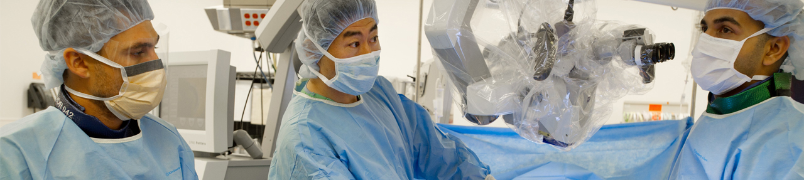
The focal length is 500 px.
> Depth-wise, which is further back, the monitor screen seen at <186, 97> or the green collar seen at <752, 96>? Answer in a sentence.
Of the monitor screen seen at <186, 97> and the green collar seen at <752, 96>, the more distant from the viewpoint is the monitor screen.
> Does a 20 centimeters opening suffice to grasp the computer monitor seen at <201, 99> across its width?
no
> What distance separates the computer monitor seen at <201, 99> from the camera? Answer in a sentence.
The z-distance from the camera to the computer monitor seen at <201, 99> is 153 centimeters.
